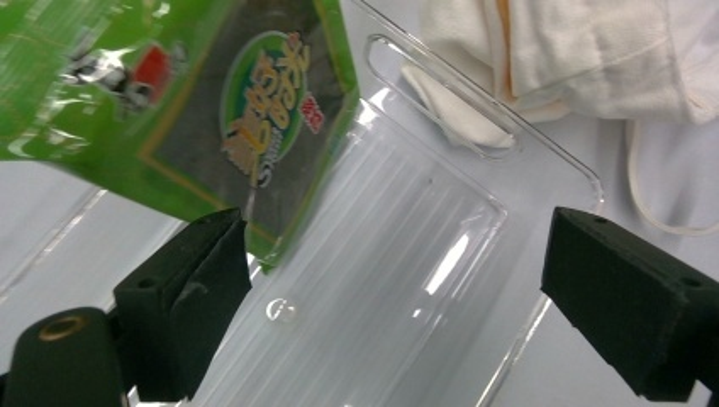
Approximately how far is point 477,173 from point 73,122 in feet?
0.660

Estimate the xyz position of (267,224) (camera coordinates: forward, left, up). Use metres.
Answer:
(0.172, 0.043, -0.010)

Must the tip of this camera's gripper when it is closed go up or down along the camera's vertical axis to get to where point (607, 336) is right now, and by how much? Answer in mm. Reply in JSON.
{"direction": "down", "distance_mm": 20}

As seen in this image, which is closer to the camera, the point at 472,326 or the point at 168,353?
the point at 168,353

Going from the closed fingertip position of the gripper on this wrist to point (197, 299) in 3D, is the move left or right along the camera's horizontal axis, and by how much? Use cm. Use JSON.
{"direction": "left", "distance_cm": 4.1}

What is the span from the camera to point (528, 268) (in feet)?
0.735

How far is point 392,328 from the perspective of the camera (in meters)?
0.207

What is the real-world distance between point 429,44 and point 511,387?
0.654 ft

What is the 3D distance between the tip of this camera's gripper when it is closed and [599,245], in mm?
55

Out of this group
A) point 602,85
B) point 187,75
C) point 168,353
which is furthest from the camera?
point 602,85

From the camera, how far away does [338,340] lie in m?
0.203

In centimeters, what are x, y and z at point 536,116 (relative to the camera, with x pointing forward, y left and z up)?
(22.0, -10.6, 5.3)

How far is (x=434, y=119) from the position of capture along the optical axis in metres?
0.224

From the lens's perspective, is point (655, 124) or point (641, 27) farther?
point (655, 124)

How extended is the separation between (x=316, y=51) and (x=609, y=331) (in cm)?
13.5

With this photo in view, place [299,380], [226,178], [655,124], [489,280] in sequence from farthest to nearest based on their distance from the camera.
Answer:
1. [655,124]
2. [489,280]
3. [299,380]
4. [226,178]

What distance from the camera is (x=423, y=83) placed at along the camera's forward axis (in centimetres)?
21.8

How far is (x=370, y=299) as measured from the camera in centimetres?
20.9

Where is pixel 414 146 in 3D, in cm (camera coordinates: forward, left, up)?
(22.5, -3.3, 3.5)

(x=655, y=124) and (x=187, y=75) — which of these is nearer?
(x=187, y=75)

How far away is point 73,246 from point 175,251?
0.167 metres

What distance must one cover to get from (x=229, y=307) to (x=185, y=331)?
0.019 meters

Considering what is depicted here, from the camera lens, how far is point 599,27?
151mm

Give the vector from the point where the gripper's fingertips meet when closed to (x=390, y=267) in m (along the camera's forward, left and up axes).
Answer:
(0.099, -0.008, -0.029)

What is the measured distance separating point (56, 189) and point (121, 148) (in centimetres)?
15.4

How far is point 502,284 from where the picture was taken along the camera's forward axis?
0.220 m

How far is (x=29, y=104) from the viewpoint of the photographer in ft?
0.244
